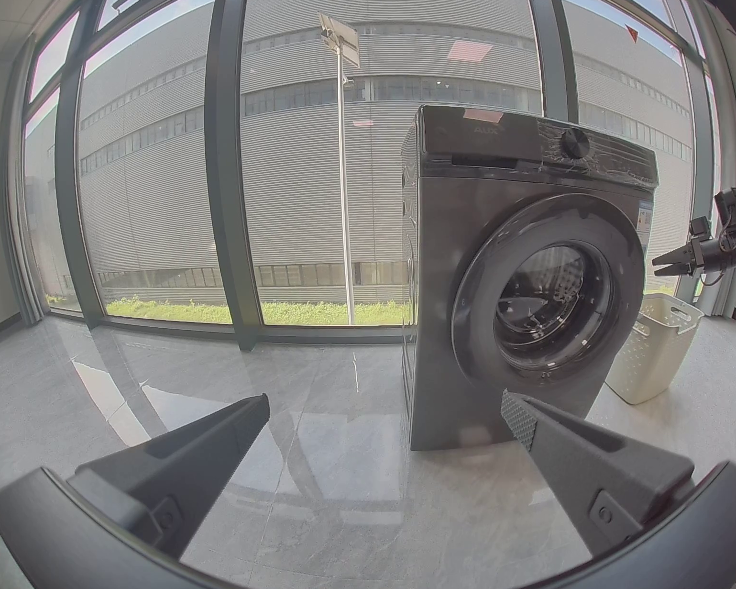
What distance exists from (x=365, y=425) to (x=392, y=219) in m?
0.795

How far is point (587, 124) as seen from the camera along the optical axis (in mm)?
703

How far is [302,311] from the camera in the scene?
4.029 ft

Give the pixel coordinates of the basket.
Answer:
(653, 361)

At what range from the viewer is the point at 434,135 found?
1.103ft

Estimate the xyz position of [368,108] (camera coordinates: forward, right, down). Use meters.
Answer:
(0.844, -0.007, -0.749)

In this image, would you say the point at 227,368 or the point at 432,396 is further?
the point at 227,368

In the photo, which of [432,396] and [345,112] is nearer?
[432,396]

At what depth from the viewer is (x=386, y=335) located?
117.0 cm

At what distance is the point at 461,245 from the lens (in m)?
0.410

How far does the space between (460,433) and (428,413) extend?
13.6 cm

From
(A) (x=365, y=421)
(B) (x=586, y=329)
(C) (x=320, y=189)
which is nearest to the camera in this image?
(B) (x=586, y=329)

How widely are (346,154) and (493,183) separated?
2.455 feet

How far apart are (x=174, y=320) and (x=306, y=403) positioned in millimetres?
1101

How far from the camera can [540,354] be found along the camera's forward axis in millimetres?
531

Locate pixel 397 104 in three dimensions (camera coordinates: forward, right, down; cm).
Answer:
(82.9, 11.4, -76.5)

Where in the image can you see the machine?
(533, 279)

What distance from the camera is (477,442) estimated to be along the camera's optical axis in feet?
2.031

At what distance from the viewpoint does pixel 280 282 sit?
1174mm
